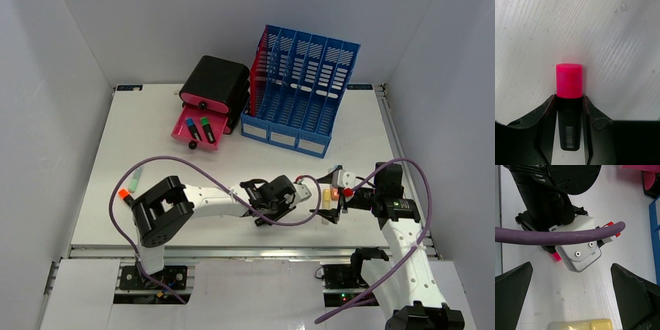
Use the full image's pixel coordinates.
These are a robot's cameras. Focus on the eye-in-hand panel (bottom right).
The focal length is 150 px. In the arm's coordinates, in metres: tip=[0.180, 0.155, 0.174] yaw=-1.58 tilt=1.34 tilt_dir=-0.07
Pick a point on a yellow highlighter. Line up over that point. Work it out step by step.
Yellow highlighter: at (579, 328)
Where the gripper would land: (553, 292)
Error right in the image ≈ 0.052 m
Error up in the image ≈ -0.064 m
Image right, in the arm's axes = (cos(yaw), sin(yaw)) = (cos(-1.58), sin(-1.58)) = (-0.009, -1.000)
Image up, in the arm's axes = (-sin(yaw), cos(yaw)) = (1.000, -0.009)
Move = error right · image right + error up · image up = 0.052 · (-0.009, -1.000) + (-0.064) · (1.000, -0.009) = (-0.064, -0.051) m
Goal = tip + move = (0.180, 0.155) + (-0.064, -0.051) = (0.116, 0.104) m
Length of the move = √((-0.064)² + (-0.051)²) = 0.082 m
Lined up already (within 0.02 m)? 0.082 ≥ 0.02, so no
